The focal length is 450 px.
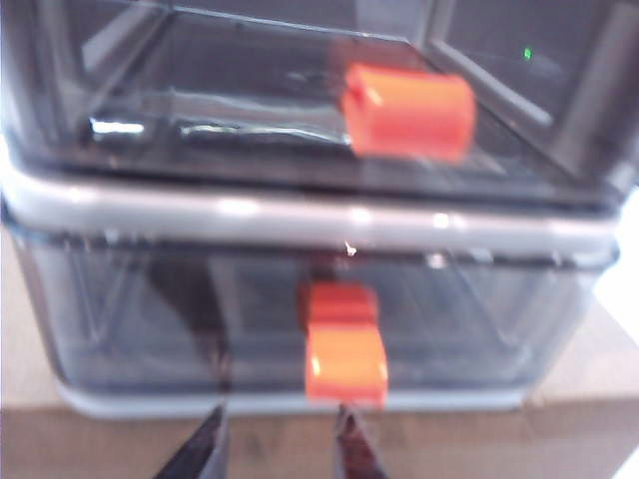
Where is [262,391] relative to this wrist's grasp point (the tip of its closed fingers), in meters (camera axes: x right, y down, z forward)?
(-0.008, 0.001, 0.022)

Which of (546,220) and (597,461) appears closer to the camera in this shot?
(546,220)

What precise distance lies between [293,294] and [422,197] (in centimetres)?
3.6

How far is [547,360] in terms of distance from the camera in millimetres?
141

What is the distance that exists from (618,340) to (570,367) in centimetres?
2.8

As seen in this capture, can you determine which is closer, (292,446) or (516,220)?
(516,220)

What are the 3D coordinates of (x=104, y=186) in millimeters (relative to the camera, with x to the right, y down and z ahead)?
(-41, -10, 83)

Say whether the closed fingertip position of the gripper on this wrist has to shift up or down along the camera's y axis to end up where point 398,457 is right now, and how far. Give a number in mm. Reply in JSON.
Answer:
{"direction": "down", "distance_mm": 29}

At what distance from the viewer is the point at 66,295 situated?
0.094 metres

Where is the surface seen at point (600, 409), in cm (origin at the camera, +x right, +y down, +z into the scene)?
(8.4, 5.2, 14.1)

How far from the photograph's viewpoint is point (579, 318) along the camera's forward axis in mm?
163

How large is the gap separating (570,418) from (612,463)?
37 mm

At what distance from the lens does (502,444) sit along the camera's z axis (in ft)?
0.473

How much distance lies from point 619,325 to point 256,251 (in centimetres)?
14.3

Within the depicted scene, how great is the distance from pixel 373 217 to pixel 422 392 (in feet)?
0.198

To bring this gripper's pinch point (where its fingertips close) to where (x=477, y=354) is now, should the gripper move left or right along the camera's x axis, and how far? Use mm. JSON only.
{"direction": "right", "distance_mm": 50}

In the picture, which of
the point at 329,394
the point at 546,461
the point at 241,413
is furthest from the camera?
the point at 546,461

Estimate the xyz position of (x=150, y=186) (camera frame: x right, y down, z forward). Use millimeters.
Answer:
(-33, -10, 85)

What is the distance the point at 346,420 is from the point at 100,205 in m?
0.062

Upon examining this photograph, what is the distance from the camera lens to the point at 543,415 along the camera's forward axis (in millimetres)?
139

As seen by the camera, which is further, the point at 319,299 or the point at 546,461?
the point at 546,461

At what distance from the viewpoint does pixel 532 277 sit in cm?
11.2

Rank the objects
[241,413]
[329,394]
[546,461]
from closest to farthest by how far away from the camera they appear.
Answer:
[329,394] → [241,413] → [546,461]

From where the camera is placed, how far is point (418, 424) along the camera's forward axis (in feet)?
0.435

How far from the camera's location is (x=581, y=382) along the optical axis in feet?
0.458

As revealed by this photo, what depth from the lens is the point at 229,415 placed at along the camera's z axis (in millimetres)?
120

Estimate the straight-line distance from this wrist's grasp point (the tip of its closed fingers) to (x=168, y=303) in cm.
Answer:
3.5
